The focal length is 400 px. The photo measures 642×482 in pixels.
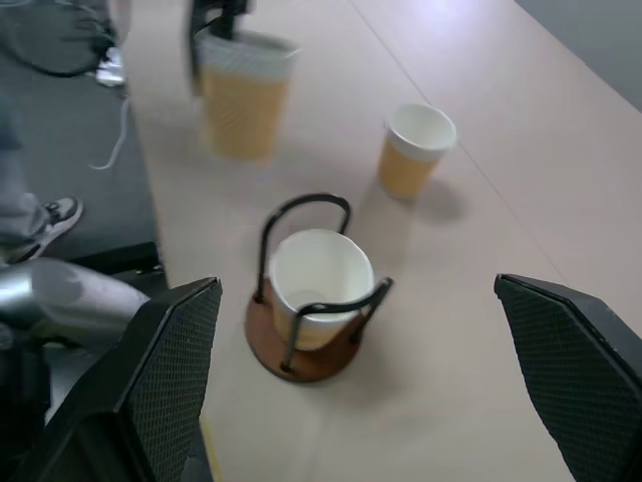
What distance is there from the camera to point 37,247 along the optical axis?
1.116 meters

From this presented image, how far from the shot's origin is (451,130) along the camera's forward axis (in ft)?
1.355

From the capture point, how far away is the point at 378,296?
0.831 ft

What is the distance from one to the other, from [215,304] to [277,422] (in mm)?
247

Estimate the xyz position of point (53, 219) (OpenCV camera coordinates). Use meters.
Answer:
(-0.802, -0.071, 1.204)

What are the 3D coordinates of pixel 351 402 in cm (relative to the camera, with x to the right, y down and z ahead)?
(3.0, 13.3, 33.0)

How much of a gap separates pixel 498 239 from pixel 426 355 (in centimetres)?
18.0

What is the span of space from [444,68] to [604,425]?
26.14 inches

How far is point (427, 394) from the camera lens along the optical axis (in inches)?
13.57

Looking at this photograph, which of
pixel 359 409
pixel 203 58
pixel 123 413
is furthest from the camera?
pixel 359 409

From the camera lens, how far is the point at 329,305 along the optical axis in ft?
0.796

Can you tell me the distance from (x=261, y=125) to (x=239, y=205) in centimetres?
12.6

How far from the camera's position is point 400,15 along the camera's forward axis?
69.8 cm

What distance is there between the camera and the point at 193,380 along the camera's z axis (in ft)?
0.270

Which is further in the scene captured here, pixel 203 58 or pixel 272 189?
pixel 272 189

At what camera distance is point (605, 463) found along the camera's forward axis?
66 millimetres

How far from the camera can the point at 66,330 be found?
0.460 metres

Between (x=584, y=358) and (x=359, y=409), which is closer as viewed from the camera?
(x=584, y=358)

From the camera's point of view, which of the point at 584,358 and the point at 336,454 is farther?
the point at 336,454

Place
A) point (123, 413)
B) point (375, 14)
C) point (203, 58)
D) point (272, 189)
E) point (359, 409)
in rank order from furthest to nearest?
point (375, 14) → point (272, 189) → point (359, 409) → point (203, 58) → point (123, 413)

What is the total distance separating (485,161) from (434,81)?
0.537ft

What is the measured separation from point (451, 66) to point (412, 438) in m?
0.562

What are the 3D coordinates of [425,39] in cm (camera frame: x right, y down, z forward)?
(18.8, -34.6, 67.1)
